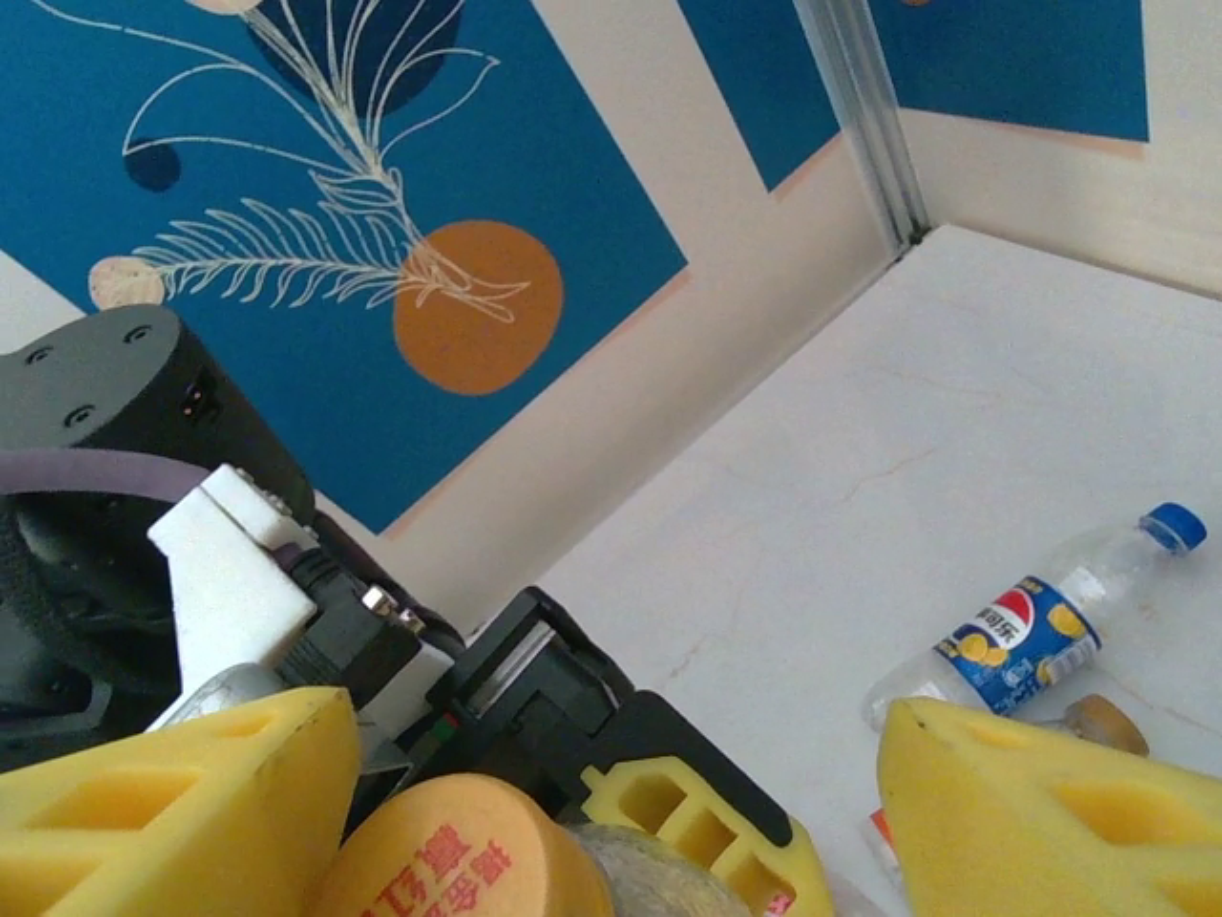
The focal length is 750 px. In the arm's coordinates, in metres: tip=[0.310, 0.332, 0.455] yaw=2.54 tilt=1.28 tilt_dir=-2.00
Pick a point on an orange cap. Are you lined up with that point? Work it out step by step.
Orange cap: at (447, 860)
Going straight down, the gripper lands at: (784, 857)
Offset right in the image ≈ -0.011 m
Offset up in the image ≈ -0.018 m
Image right, in the arm's axes = (cos(yaw), sin(yaw)) = (cos(2.54), sin(2.54)) = (-0.824, 0.566)
Image up, in the arm's axes = (-sin(yaw), cos(yaw)) = (-0.566, -0.824)
Move = offset right · image right + offset up · image up = -0.011 · (-0.824, 0.566) + (-0.018) · (-0.566, -0.824) = (0.019, 0.009) m
New position = tip + move = (0.310, 0.332) + (0.019, 0.009) = (0.329, 0.341) m
Length of the move = √(0.019² + 0.009²) = 0.021 m
Lined up (within 0.02 m)? 0.021 ≥ 0.02, so no
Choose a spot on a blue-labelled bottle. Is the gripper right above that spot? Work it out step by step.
Blue-labelled bottle: at (1022, 639)
Going straight down, the gripper lands at: (784, 857)
Offset right in the image ≈ 0.064 m
Offset up in the image ≈ 0.192 m
Image right, in the arm's axes = (cos(yaw), sin(yaw)) = (cos(2.54), sin(2.54)) = (-0.824, 0.566)
Image up, in the arm's axes = (-sin(yaw), cos(yaw)) = (-0.566, -0.824)
Move = offset right · image right + offset up · image up = 0.064 · (-0.824, 0.566) + 0.192 · (-0.566, -0.824) = (-0.161, -0.122) m
New position = tip + move = (0.310, 0.332) + (-0.161, -0.122) = (0.149, 0.210) m
Length of the move = √((-0.161)² + (-0.122)²) = 0.202 m
Lined up (within 0.02 m)? 0.202 ≥ 0.02, so no
